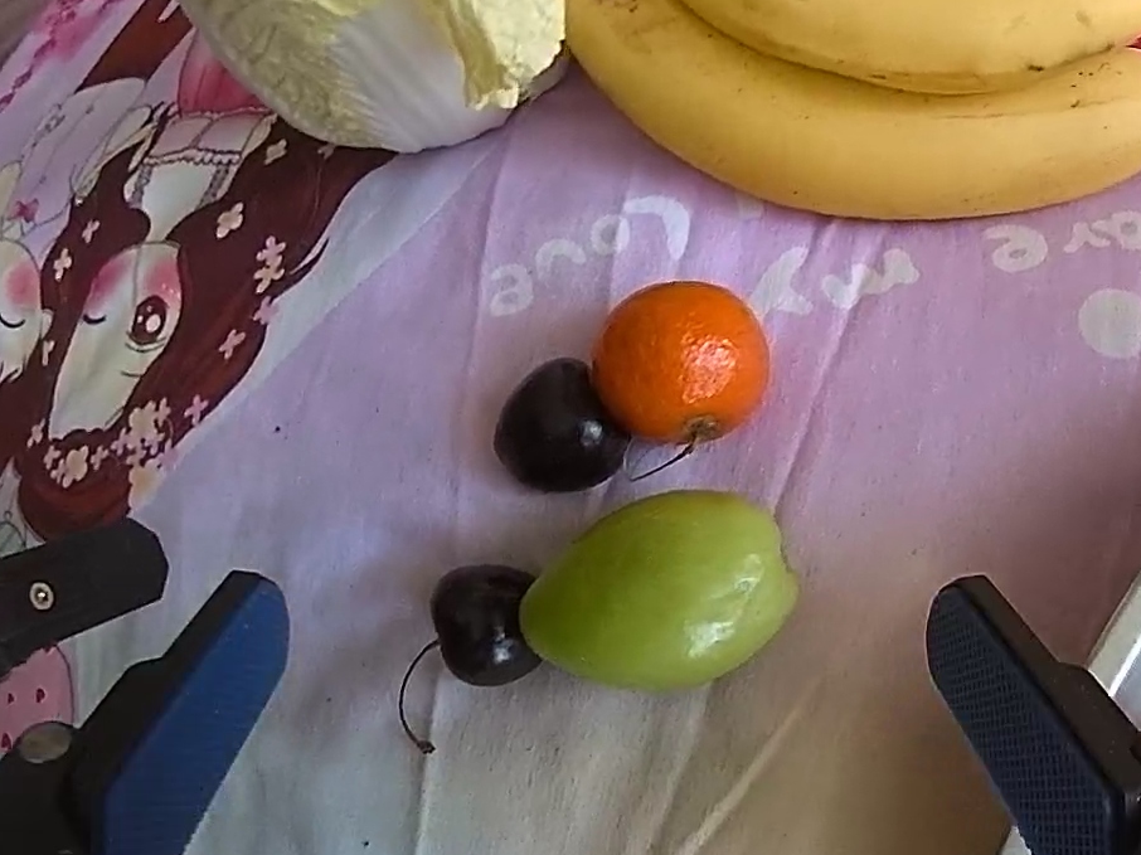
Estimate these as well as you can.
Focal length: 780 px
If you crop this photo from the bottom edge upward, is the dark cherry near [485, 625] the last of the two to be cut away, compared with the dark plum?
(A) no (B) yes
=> (A)
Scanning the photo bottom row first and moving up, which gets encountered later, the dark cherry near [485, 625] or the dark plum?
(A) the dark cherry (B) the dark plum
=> (B)
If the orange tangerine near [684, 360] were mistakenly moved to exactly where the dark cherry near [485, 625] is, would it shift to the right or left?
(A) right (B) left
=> (B)
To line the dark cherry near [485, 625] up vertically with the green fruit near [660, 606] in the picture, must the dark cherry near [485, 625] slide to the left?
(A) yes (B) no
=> (B)
